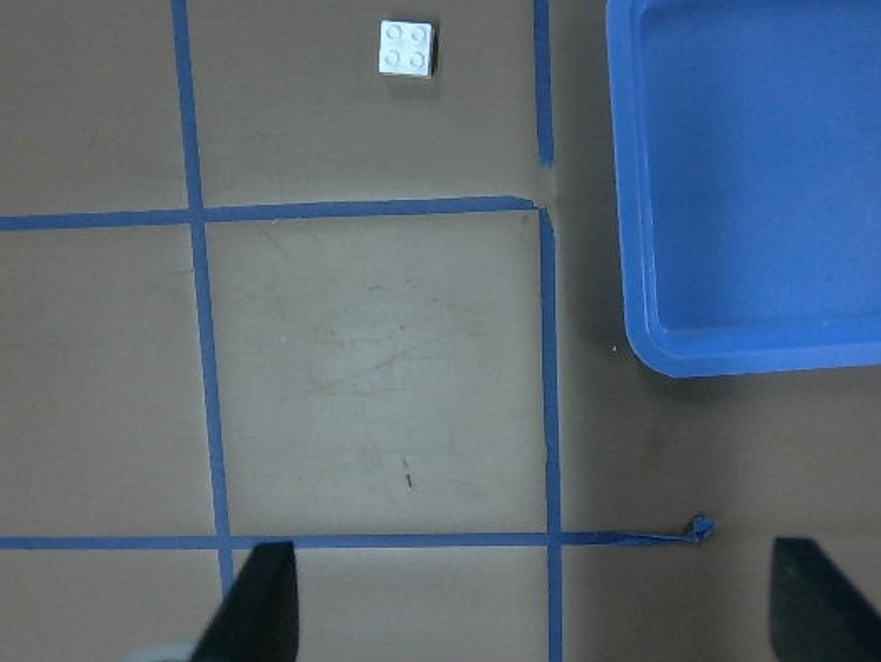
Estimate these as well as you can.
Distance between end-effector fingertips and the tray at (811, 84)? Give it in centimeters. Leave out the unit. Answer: 43.4
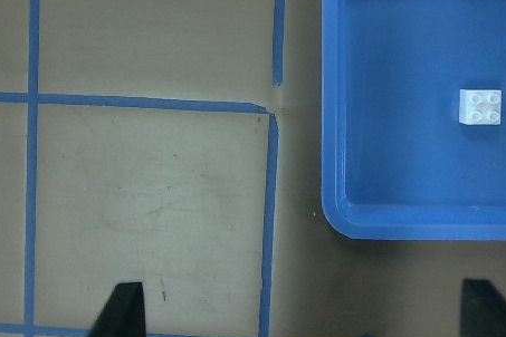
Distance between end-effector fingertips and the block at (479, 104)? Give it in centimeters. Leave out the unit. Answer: 37.1
